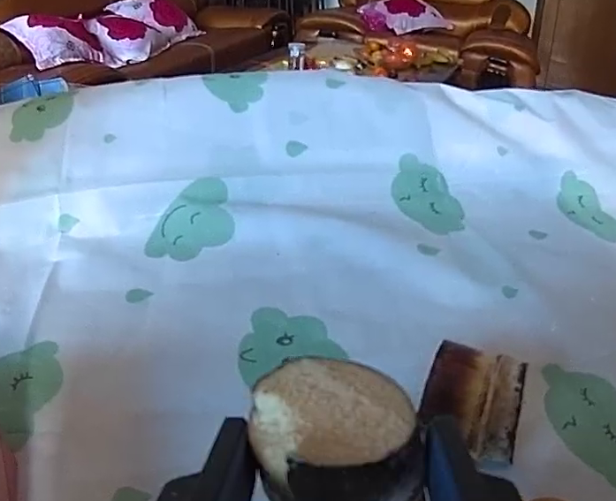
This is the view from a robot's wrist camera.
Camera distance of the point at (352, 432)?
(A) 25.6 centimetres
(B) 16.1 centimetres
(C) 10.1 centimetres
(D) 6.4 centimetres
(C)
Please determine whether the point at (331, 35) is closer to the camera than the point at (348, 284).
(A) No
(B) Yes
(A)
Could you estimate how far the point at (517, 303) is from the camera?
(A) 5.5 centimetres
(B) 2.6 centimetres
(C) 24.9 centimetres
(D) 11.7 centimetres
(C)
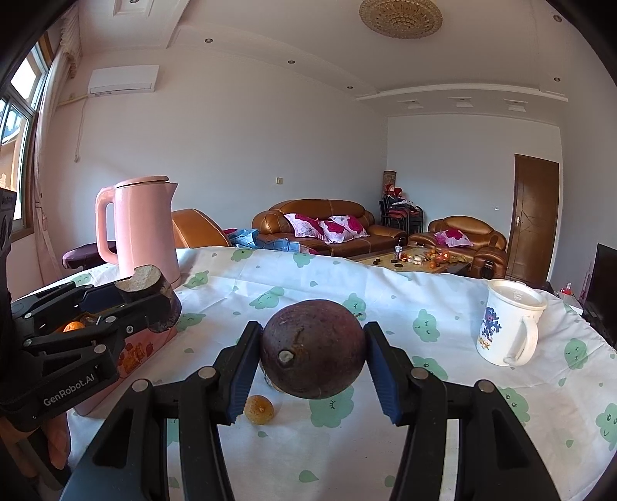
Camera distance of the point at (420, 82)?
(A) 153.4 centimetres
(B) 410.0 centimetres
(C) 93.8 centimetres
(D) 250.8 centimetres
(D)
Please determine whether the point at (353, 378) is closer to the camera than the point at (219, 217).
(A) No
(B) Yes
(B)
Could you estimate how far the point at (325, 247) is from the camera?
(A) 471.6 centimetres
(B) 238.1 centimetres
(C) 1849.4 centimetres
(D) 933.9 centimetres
(B)
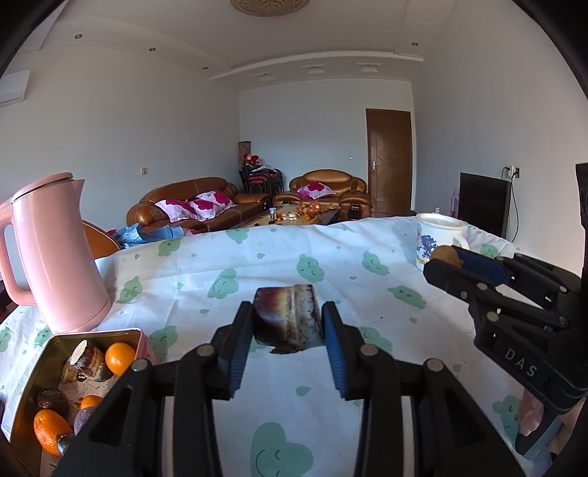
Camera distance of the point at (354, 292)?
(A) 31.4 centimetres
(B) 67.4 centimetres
(A)
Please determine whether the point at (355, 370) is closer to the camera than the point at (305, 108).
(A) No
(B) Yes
(B)
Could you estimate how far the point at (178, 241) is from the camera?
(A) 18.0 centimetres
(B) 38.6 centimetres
(B)
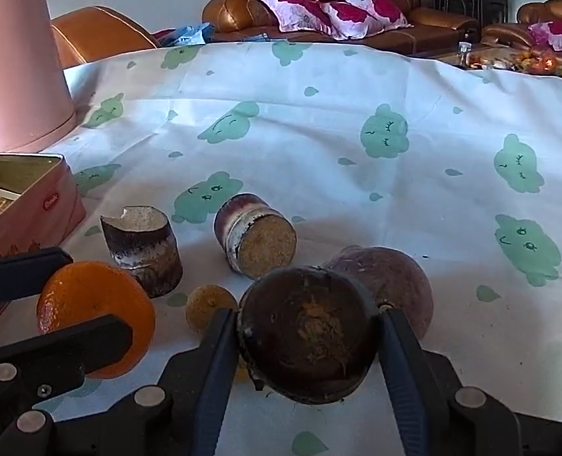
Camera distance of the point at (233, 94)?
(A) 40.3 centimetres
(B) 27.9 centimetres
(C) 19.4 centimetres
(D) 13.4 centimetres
(A)
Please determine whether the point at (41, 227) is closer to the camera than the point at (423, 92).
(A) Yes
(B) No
(A)
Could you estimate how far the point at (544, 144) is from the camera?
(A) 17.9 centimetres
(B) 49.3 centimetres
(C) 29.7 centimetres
(C)
